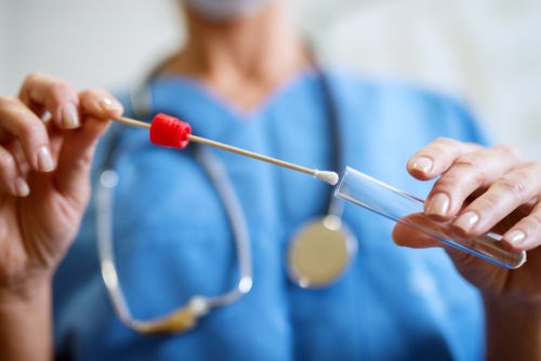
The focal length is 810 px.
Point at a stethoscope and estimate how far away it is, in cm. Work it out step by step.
Pixel: (302, 255)
Opposite edges: (96, 236), (347, 229)
Apparent span = √((347 − 96)² + (236 − 229)²) = 251 px
True span ≈ 17.2 cm
Depth = focal length × true span / apparent span = 810 × 17.2 / 251 = 55.5 cm
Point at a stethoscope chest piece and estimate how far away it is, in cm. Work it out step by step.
Pixel: (320, 252)
Opposite edges: (297, 283), (343, 223)
Apparent span = √((343 − 297)² + (283 − 223)²) = 76 px
True span ≈ 5.2 cm
Depth = focal length × true span / apparent span = 810 × 5.2 / 76 = 55.4 cm
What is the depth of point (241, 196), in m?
0.592
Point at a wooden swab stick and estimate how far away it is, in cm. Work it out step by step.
Pixel: (242, 151)
Opposite edges: (113, 119), (338, 179)
Apparent span = √((338 − 113)² + (179 − 119)²) = 233 px
True span ≈ 12.0 cm
Depth = focal length × true span / apparent span = 810 × 12.0 / 233 = 41.7 cm
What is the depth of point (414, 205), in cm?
44.0
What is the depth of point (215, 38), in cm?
68.5
